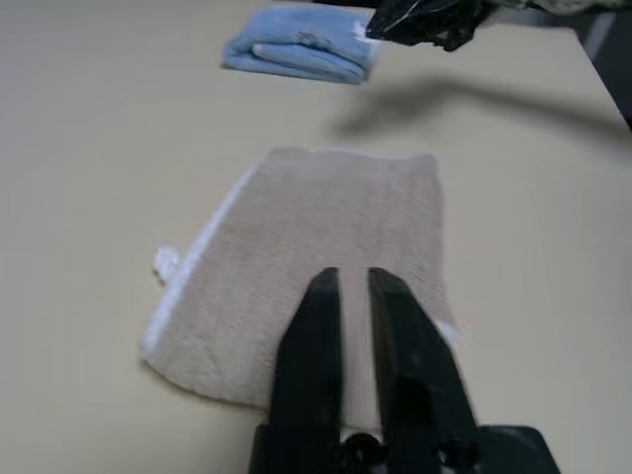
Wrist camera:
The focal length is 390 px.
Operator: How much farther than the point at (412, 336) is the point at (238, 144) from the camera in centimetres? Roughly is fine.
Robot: approx. 25 centimeters
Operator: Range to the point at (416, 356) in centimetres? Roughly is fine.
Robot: approx. 8 centimeters
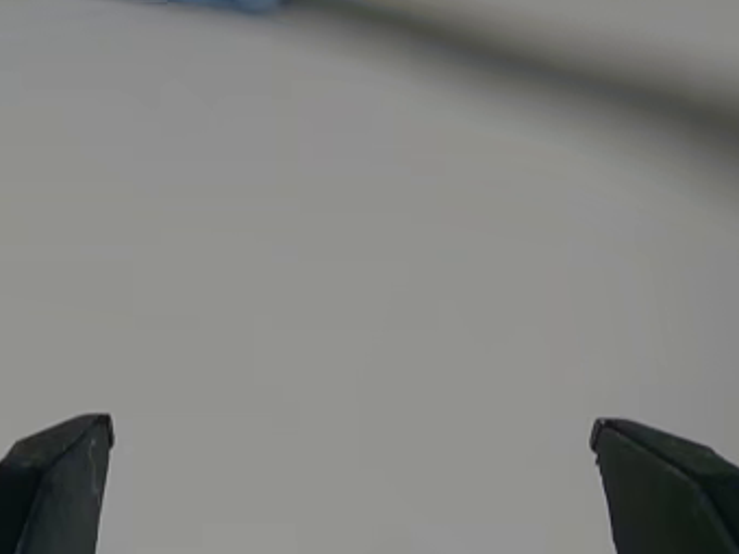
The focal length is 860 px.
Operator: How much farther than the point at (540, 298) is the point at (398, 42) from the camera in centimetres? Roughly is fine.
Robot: approx. 16 centimeters
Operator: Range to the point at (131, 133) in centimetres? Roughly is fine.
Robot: approx. 35 centimeters
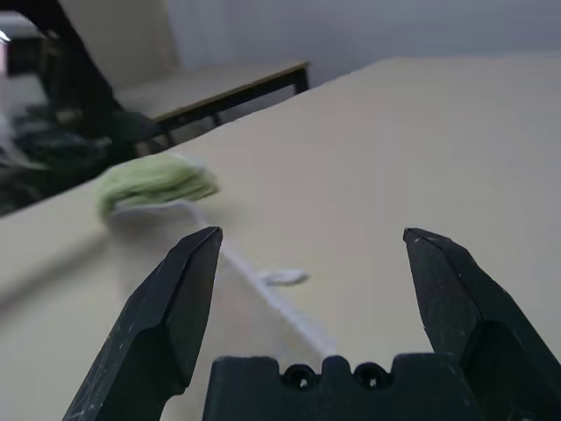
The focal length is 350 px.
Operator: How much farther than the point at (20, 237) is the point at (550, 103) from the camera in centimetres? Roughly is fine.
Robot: approx. 11 centimeters
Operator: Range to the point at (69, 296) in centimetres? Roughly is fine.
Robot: approx. 37 centimeters
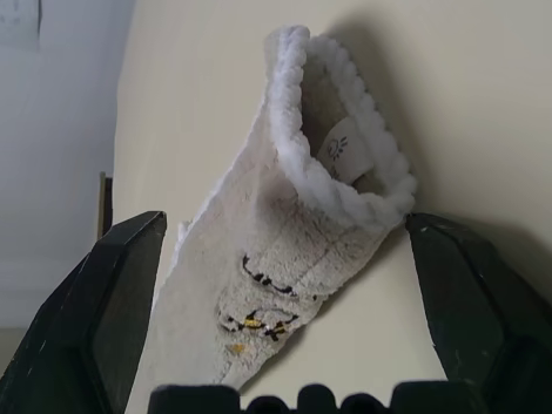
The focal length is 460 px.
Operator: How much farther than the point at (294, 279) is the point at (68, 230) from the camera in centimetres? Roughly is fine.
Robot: approx. 220 centimeters
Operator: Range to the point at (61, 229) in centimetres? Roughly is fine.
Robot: approx. 234 centimeters
